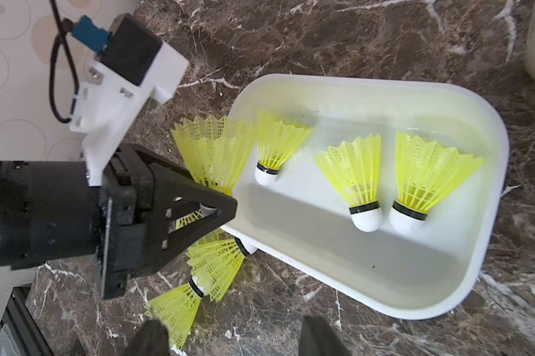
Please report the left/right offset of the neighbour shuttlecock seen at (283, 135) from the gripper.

Right: 0.05 m

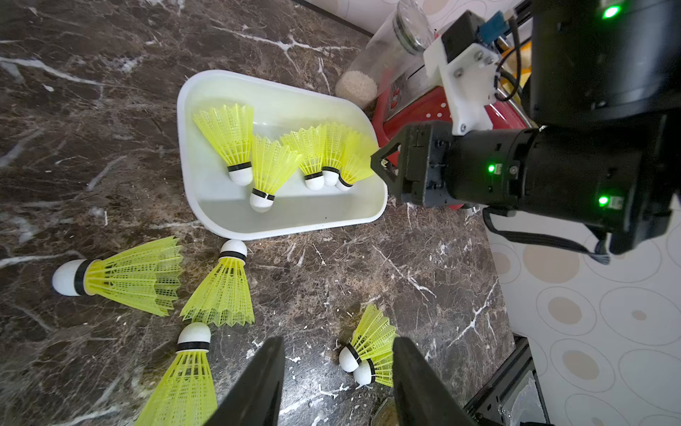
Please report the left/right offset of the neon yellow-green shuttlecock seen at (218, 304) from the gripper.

Left: 0.10 m

